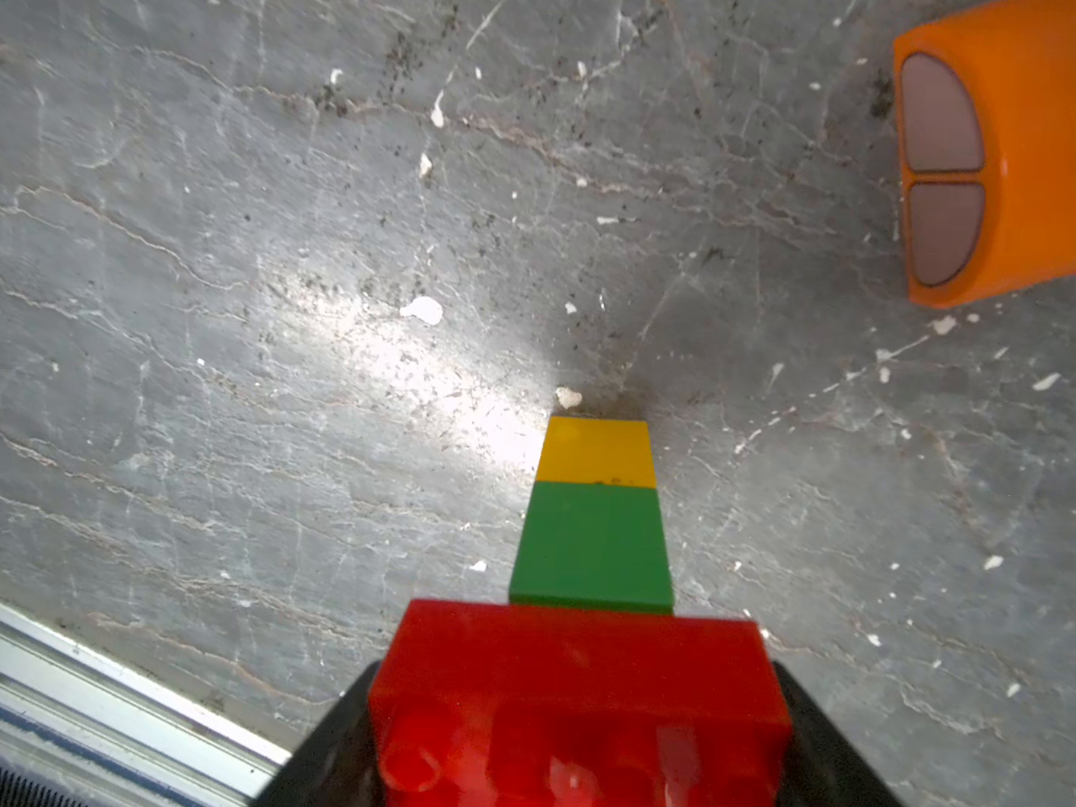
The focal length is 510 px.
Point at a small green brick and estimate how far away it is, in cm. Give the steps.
Location: (594, 550)
Opposite edges: (521, 541), (665, 551)
Size in the image = sqrt((665 - 521)**2 + (551 - 541)**2) = 144 px
True size ~ 3.2 cm
Depth = focal length * true size / size in the image = 510 * 3.2 / 144 = 11.3 cm
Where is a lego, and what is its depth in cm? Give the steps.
Location: (563, 727)
Opposite edges: (372, 724), (789, 724)
Size in the image = 789 - 372 = 417 px
True size ~ 6.4 cm
Depth = focal length * true size / size in the image = 510 * 6.4 / 417 = 7.8 cm
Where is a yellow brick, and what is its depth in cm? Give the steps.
Location: (594, 448)
Opposite edges: (543, 448), (651, 455)
Size in the image = sqrt((651 - 543)**2 + (455 - 448)**2) = 108 px
True size ~ 3.1 cm
Depth = focal length * true size / size in the image = 510 * 3.1 / 108 = 14.6 cm
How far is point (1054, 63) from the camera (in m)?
0.099
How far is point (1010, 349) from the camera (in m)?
0.151
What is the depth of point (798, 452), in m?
0.167
